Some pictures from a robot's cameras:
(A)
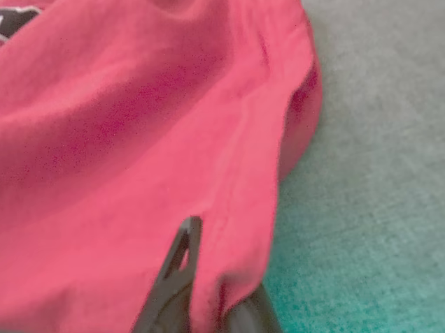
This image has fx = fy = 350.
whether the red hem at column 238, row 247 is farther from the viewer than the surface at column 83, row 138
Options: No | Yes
No
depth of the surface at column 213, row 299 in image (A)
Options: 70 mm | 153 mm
70 mm
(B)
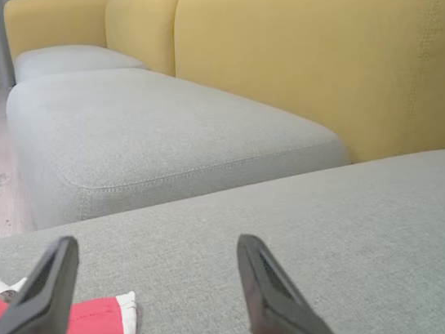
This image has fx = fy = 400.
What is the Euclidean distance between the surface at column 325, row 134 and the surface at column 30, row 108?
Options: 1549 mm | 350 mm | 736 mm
736 mm
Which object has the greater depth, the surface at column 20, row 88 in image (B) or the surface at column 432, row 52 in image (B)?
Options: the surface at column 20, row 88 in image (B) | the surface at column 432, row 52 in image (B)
the surface at column 20, row 88 in image (B)
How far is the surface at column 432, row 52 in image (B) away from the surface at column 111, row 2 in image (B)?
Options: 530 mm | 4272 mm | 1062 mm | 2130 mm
2130 mm
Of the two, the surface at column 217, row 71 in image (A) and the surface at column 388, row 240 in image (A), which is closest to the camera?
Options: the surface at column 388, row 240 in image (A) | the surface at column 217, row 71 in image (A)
the surface at column 388, row 240 in image (A)
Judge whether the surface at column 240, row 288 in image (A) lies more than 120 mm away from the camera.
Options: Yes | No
No
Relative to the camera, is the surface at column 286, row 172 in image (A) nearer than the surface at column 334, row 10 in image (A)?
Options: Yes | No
Yes
